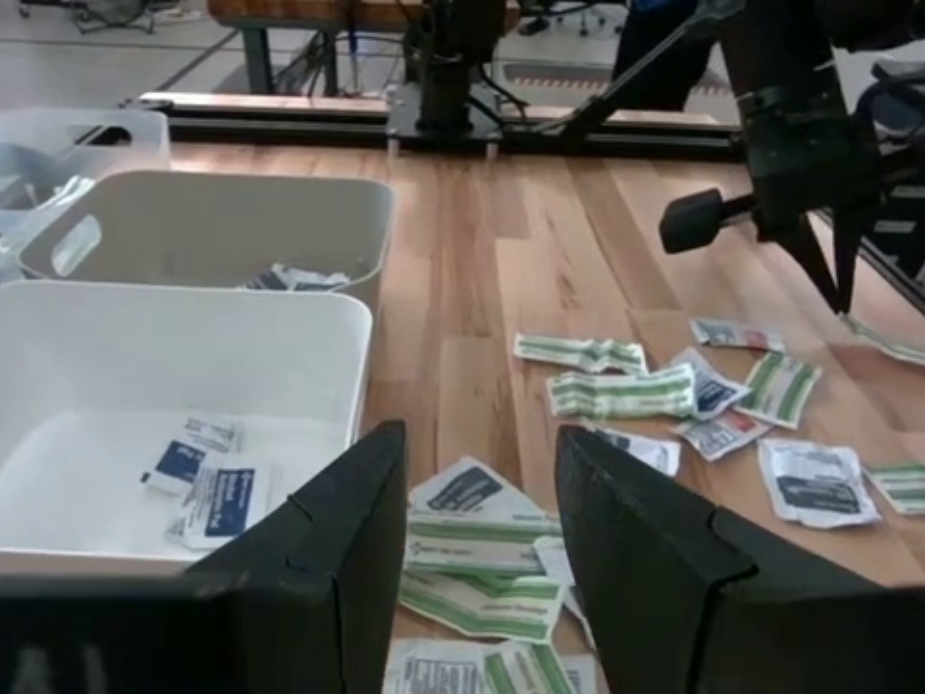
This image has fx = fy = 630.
- Of the small packet seen at x=810, y=471 and the dark blue label seen at x=232, y=480, which is nearer to your fingertips? Reply in plain English.
- The dark blue label is the closer one.
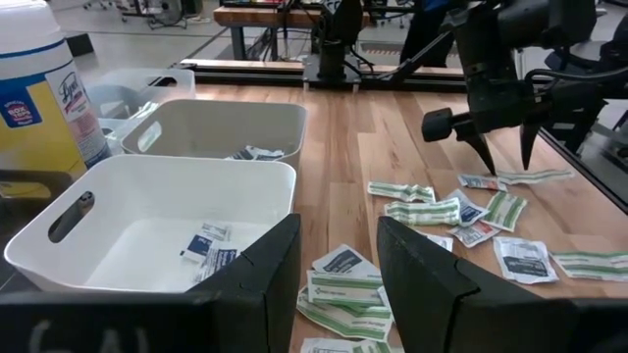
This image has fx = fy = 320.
- Of the green strip seen at x=347, y=331 and the small packet seen at x=526, y=268, which is nearer to your fingertips? Reply in plain English.
- The green strip is the closer one.
